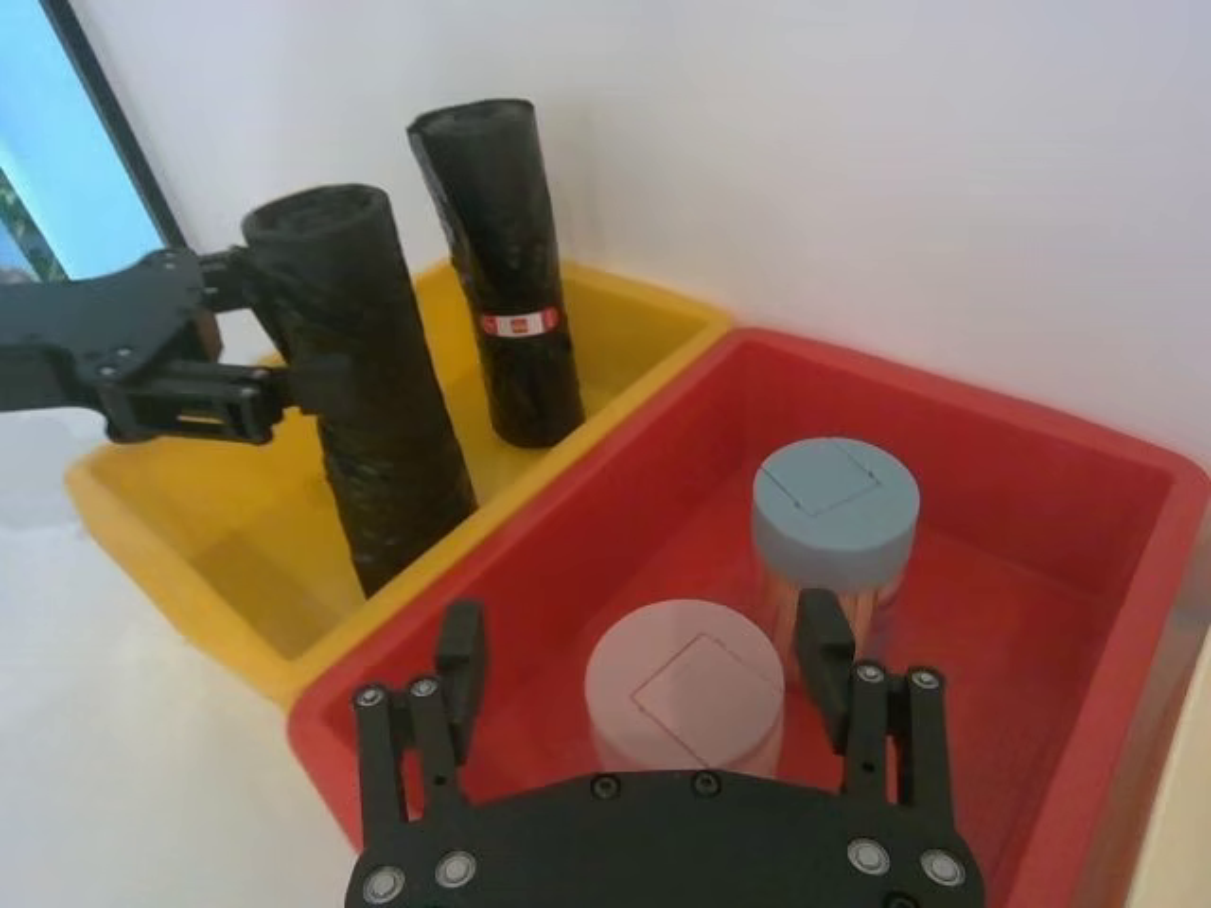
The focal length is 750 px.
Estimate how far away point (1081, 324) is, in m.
0.247
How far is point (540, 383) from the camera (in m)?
0.346
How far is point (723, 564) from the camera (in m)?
0.304
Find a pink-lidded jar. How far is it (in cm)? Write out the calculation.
Position in the image: (687, 687)
Opposite edges: (585, 679), (783, 690)
Apparent span = √((783 - 585)² + (690 - 679)²) = 198 px
Real span ≈ 4.8 cm
Distance = focal length · real span / apparent span = 750 · 4.8 / 198 = 18.2 cm
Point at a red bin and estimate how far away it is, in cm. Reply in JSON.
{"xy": [1062, 568], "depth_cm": 27.2}
